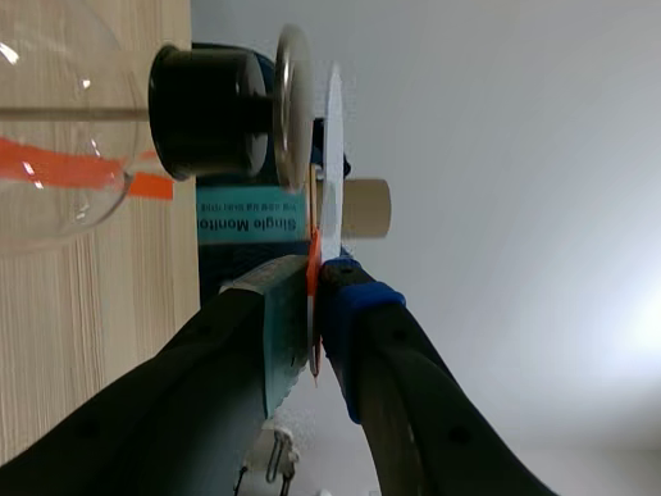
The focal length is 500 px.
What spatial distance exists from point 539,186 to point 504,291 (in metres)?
0.387

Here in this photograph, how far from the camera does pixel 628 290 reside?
1.325m

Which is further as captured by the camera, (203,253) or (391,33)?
(391,33)

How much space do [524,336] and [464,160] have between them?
73.8 cm

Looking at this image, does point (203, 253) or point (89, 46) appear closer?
point (89, 46)

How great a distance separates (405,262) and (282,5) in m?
0.697

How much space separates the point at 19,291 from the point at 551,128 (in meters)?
0.983

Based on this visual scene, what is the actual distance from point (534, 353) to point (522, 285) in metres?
0.382

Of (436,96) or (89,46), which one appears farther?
(436,96)

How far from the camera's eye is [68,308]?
0.984ft

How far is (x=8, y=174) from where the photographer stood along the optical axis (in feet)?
0.837

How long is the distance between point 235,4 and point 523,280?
0.969 meters

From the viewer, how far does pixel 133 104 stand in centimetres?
14.4

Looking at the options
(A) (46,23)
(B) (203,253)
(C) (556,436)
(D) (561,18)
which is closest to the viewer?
(A) (46,23)

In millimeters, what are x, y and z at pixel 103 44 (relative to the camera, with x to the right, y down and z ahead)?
(-151, -136, 346)

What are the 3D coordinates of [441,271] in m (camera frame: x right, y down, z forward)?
(0.299, 0.063, 1.336)

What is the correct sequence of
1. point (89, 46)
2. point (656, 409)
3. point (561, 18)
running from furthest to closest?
point (656, 409), point (561, 18), point (89, 46)

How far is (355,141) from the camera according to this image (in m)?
1.053

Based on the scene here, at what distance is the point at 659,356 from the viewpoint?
5.096 ft

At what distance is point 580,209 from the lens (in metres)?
1.131

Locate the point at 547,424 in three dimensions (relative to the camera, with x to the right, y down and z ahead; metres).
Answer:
(0.907, 0.740, 2.008)

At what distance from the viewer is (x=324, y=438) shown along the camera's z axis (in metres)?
2.259

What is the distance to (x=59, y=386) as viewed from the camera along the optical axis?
29.0 cm
